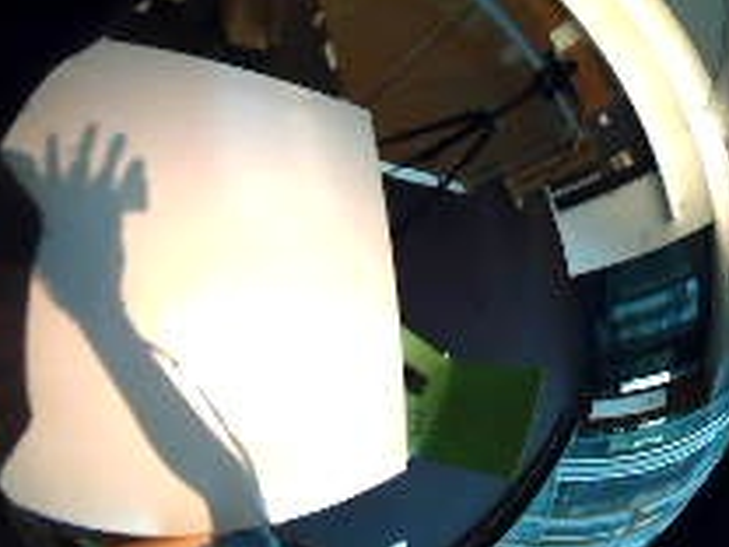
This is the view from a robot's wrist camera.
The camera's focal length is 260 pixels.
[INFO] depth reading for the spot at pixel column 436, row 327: 173.3 cm.
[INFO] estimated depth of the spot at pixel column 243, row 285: 35.0 cm.
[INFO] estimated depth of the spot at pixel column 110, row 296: 23.4 cm.
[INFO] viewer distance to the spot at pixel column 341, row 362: 43.8 cm.
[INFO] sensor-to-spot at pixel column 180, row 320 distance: 29.0 cm.
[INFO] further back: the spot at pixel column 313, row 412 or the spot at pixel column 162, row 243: The spot at pixel column 313, row 412.
